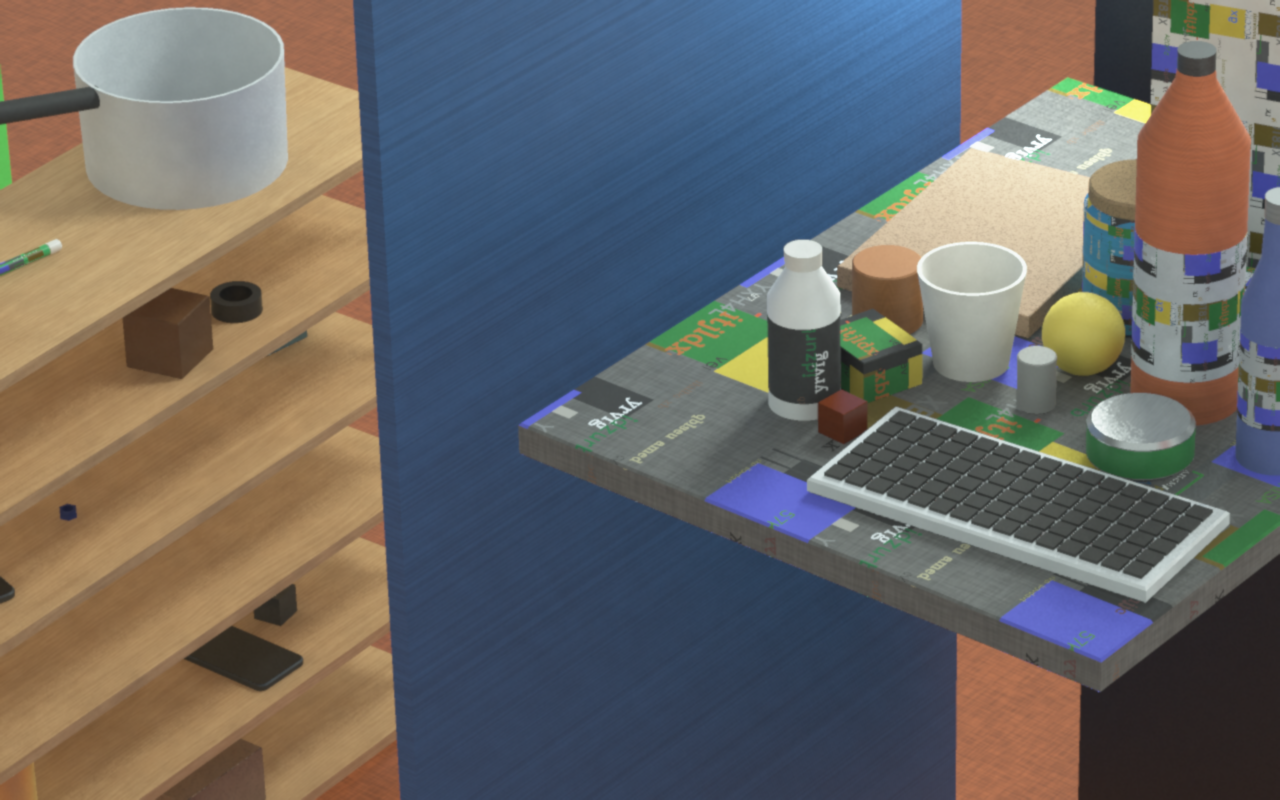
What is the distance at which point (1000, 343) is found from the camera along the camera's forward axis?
4.154 meters

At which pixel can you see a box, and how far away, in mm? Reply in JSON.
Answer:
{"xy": [878, 357], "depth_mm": 4130}

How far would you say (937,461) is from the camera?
4033 mm

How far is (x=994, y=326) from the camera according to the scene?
413.9 centimetres

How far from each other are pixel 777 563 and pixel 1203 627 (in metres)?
0.435

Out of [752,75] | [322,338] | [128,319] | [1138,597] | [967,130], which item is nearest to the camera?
[1138,597]

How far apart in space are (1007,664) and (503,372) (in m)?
1.237

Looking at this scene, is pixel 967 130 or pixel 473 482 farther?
pixel 967 130

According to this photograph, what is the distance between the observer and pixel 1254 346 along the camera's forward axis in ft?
13.075

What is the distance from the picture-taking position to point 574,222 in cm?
432.4

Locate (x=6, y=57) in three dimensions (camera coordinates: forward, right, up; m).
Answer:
(6.674, -0.817, 0.441)

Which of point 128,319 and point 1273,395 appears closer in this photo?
point 1273,395

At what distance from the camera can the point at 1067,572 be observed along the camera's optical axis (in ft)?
12.833

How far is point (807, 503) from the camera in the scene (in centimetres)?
401.7

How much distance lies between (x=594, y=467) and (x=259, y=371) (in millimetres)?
1113

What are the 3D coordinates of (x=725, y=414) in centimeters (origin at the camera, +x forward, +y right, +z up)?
(413.6, 6.8, -1.2)

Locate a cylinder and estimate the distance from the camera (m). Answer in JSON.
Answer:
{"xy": [1036, 379], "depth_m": 4.106}

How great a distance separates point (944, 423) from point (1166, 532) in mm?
236

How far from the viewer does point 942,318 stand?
4.140 metres
